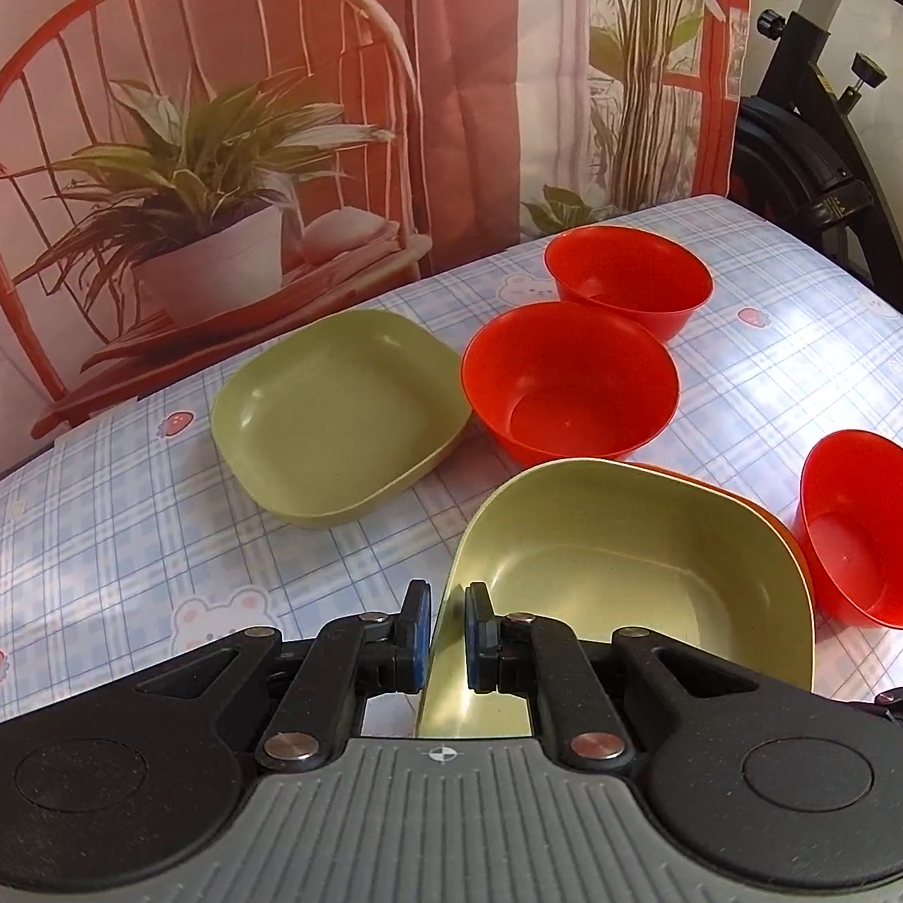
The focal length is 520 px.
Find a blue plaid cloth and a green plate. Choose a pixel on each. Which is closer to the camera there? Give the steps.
Blue plaid cloth: at (123, 550), depth ≈ 27.4 cm
Green plate: at (340, 415), depth ≈ 31.2 cm
Compare the depths: 27.4 < 31.2
Answer: blue plaid cloth
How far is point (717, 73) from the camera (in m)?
0.448
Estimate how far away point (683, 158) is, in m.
0.530
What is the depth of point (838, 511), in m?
0.236
